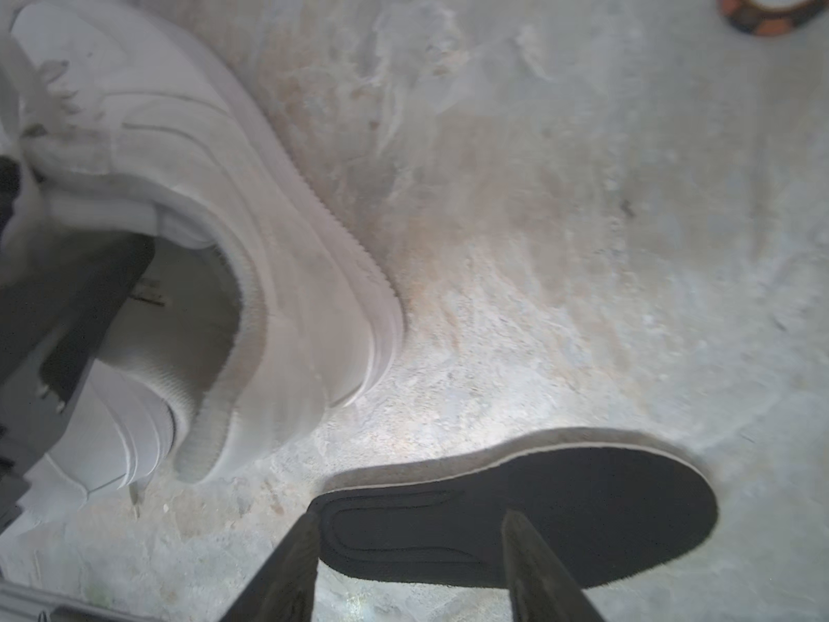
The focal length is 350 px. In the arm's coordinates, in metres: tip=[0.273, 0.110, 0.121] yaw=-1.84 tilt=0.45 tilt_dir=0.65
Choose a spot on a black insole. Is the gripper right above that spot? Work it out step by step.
Black insole: pixel (620, 508)
Spot straight below the gripper: (483, 387)
Gap right in the picture ≈ 0.073 m
Gap up in the picture ≈ -0.050 m
Picture right, in the arm's axes = (cos(yaw), sin(yaw)) = (cos(-1.84), sin(-1.84)) = (-0.266, -0.964)
Picture up, in the arm's axes = (-sin(yaw), cos(yaw)) = (0.964, -0.266)
Move = gap right × picture right + gap up × picture up = 0.073 × (-0.266, -0.964) + (-0.050) × (0.964, -0.266) = (-0.068, -0.057) m
Goal = tip + move = (0.273, 0.110) + (-0.068, -0.057) = (0.205, 0.053) m
Length of the move = √((-0.068)² + (-0.057)²) = 0.089 m
Lined up (within 0.02 m)? 0.089 ≥ 0.02, so no
